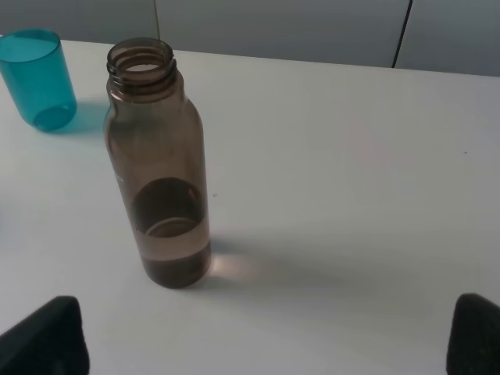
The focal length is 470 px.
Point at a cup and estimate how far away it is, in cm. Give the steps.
Location: (33, 69)
Edges: (23, 30), (49, 130)
Apparent span = √((49 − 23)² + (130 − 30)²) = 103 px
Real span ≈ 11.6 cm
Distance from the camera = focal length × real span ÷ apparent span = 470 × 11.6 ÷ 103 = 52.9 cm
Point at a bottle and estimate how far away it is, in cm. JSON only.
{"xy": [153, 129], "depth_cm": 29.8}
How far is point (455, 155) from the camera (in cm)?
55.9
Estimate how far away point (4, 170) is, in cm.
51.4
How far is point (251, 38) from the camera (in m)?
0.83
